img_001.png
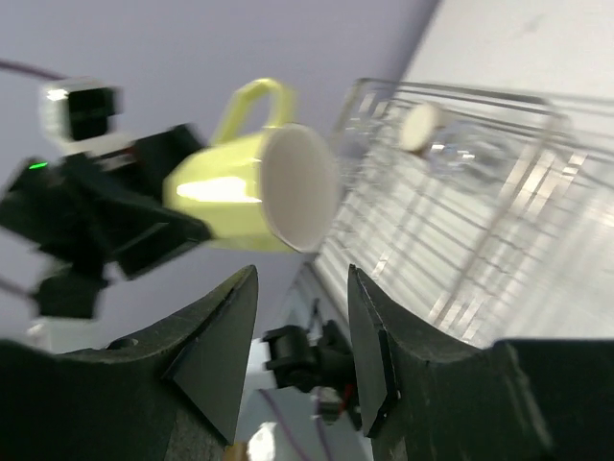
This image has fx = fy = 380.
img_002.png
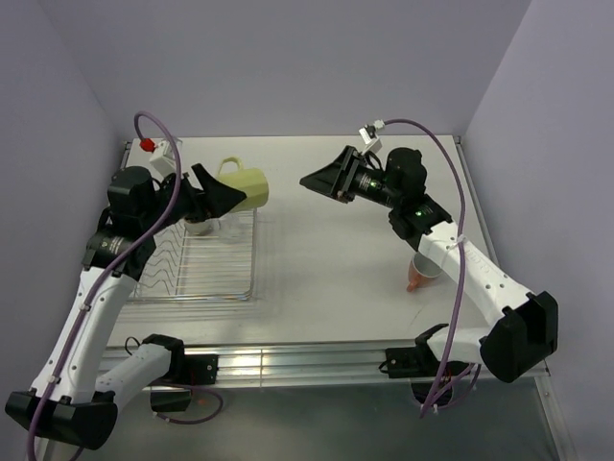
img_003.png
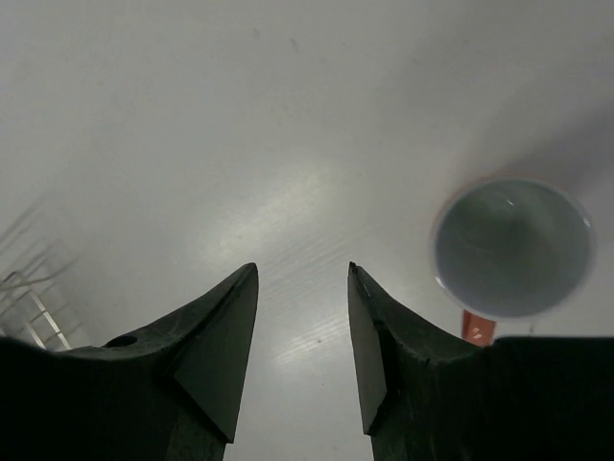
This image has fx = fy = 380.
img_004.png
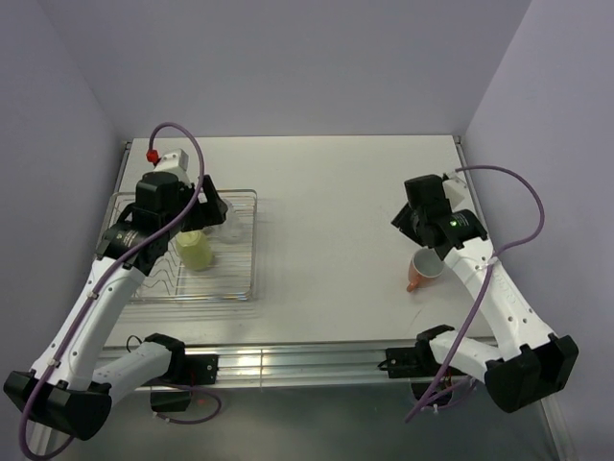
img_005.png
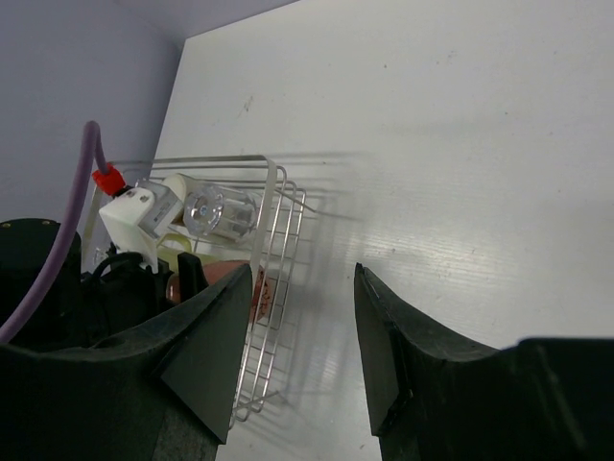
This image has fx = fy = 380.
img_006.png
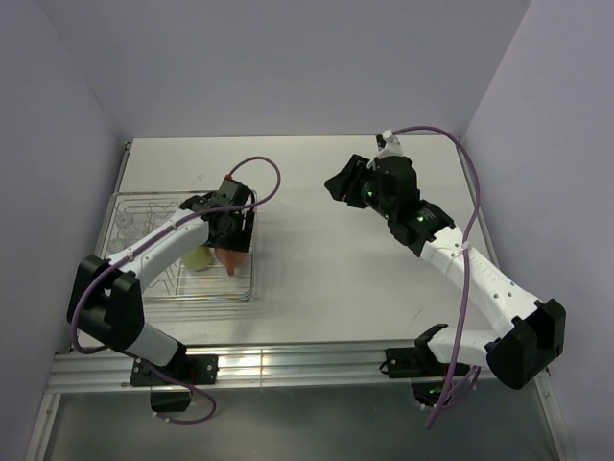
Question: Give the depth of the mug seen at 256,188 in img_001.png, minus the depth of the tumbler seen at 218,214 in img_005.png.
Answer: -22.0 cm

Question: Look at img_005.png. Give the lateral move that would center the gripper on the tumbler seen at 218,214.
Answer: 10.6 cm to the left

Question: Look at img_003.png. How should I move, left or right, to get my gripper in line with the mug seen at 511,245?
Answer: right

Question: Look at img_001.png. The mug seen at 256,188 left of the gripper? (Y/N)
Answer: Y

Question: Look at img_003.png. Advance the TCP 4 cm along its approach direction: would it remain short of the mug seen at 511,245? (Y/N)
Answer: Y

